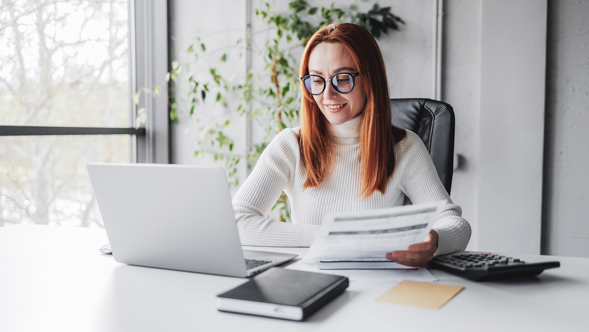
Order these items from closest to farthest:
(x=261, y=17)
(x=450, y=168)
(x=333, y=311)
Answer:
1. (x=333, y=311)
2. (x=450, y=168)
3. (x=261, y=17)

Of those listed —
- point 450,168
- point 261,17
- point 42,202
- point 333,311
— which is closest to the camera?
point 333,311

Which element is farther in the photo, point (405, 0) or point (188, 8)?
point (188, 8)

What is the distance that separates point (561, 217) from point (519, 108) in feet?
2.01

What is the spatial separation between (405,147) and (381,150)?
95 mm

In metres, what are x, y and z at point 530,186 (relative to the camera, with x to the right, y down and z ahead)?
(1.24, 0.11, 2.45)

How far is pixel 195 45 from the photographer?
10.2ft

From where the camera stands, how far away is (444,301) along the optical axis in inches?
29.9

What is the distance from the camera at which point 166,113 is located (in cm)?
312

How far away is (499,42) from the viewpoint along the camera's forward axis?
8.10ft

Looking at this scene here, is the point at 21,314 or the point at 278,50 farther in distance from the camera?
the point at 278,50

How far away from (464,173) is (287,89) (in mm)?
1120

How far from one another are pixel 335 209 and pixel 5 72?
5.80ft

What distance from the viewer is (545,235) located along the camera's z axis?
2.51 metres

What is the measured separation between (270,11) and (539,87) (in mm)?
1590

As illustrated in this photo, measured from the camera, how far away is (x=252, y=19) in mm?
2984

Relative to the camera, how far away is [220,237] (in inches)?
34.2

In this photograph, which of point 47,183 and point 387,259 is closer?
point 387,259

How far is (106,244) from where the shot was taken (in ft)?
4.05

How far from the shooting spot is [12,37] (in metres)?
2.22

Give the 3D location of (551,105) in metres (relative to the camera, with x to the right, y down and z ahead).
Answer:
(1.34, -0.31, 2.43)

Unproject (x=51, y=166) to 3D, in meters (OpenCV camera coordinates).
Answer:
(-1.27, 0.00, 2.44)

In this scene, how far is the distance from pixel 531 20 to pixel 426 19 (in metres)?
0.53
